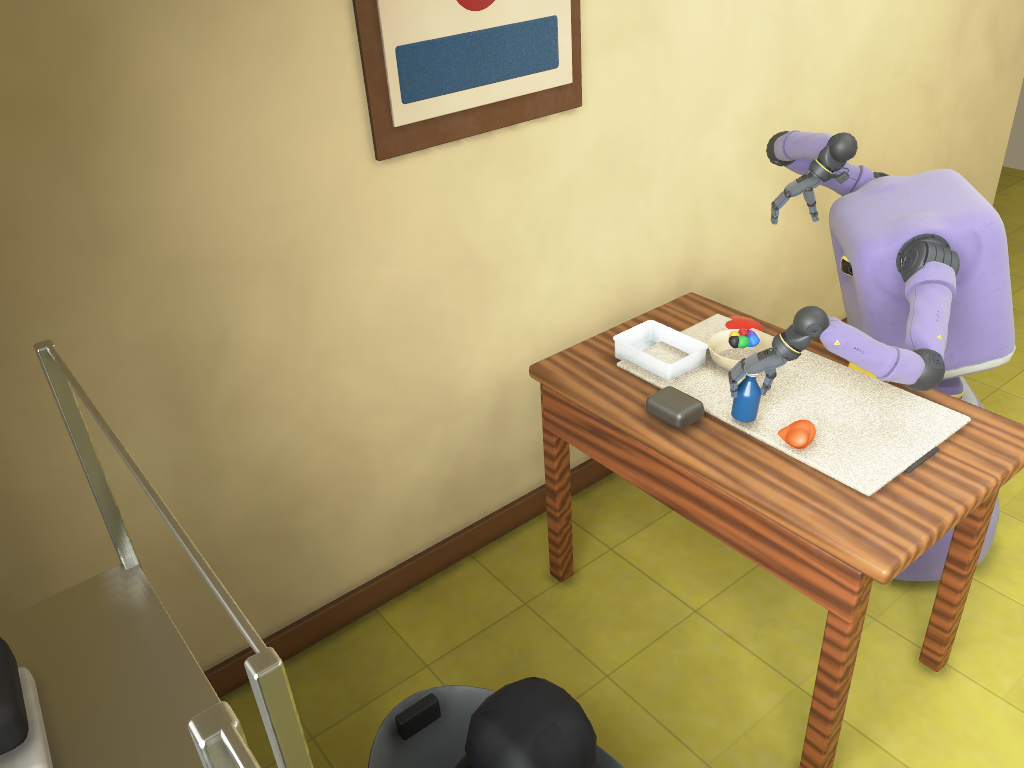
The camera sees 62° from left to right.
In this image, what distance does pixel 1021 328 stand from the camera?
374.0 centimetres

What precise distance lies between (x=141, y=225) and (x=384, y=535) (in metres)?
1.138

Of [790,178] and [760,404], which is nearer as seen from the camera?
[760,404]

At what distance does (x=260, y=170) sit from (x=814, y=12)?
1.953m

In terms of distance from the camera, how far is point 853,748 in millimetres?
2072

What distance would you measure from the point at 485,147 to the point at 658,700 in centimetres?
149.5

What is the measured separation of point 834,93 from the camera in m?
3.036

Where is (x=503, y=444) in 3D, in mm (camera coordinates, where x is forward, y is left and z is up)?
(2659, 26, -188)

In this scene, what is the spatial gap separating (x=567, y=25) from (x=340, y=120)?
668mm

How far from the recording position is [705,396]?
2059mm

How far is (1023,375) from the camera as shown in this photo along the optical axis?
342.2cm

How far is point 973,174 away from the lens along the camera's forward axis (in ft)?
12.968

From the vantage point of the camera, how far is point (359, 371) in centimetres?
221.0

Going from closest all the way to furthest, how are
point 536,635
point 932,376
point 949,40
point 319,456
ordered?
point 932,376 → point 319,456 → point 536,635 → point 949,40

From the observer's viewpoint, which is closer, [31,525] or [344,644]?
[31,525]

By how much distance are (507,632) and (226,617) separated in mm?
770

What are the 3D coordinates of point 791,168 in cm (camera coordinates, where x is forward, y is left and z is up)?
(241.1, -78.7, 60.7)

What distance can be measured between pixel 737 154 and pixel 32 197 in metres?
2.092

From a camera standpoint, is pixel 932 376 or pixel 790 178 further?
pixel 790 178

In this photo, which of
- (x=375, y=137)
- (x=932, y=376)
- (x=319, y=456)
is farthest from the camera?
(x=319, y=456)

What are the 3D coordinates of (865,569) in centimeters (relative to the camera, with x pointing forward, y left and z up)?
(158.9, -65.6, -34.4)

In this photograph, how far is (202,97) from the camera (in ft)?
5.616

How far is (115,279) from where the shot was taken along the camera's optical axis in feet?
5.714
